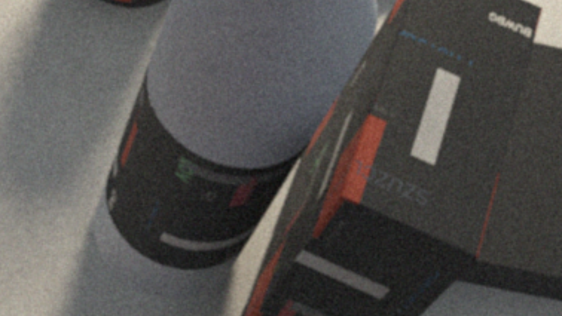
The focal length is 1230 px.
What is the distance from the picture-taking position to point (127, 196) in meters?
0.643

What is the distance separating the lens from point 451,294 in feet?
2.501

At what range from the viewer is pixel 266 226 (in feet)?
2.454

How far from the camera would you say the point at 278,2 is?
49.6 centimetres

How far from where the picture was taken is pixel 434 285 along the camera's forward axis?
563mm

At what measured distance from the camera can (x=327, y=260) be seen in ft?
1.885

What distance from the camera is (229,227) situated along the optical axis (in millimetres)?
634

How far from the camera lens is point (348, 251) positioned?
0.563 m
